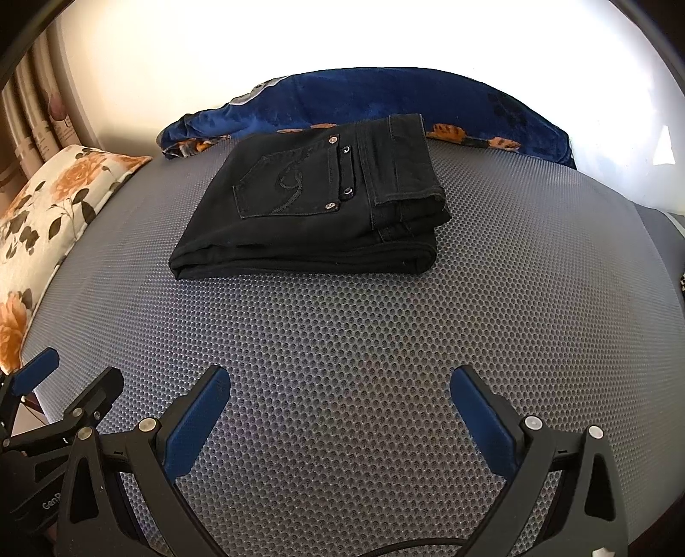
Q: distance between the black jeans at (308, 202) and the surface at (507, 392) (m)? Return JSON.
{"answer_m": 0.232}
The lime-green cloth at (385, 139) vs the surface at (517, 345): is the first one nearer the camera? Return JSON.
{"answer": null}
